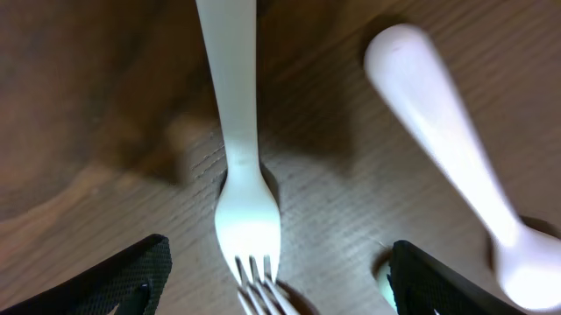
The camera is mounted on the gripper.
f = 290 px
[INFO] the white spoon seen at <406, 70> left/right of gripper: Right.
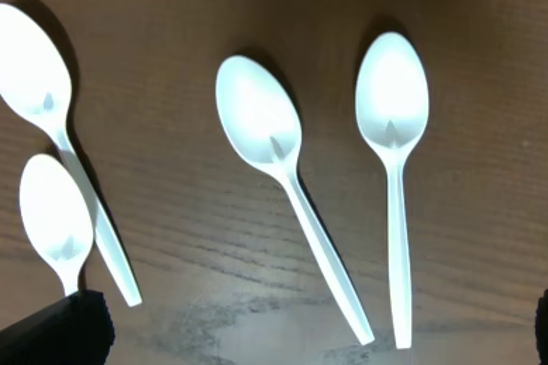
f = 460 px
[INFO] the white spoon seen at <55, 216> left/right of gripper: Left.
